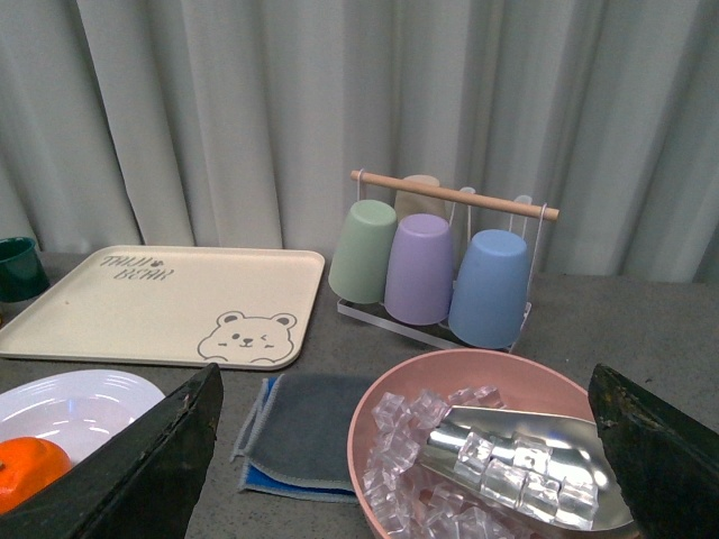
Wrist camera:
From the camera's view, which of the two is not the leftmost: the orange at column 30, row 460 or the metal scoop at column 578, row 451?
The metal scoop
If the left and right halves of the photo were swapped, would the orange at column 30, row 460 end up in the left half?
No
